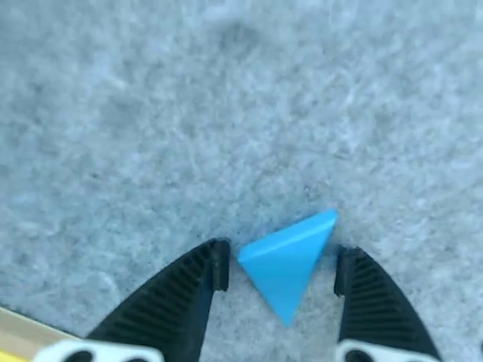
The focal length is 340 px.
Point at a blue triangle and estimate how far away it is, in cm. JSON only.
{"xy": [289, 260], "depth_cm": 10.9}
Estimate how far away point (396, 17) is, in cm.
8.4
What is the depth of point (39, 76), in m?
0.09
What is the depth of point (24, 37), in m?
0.09
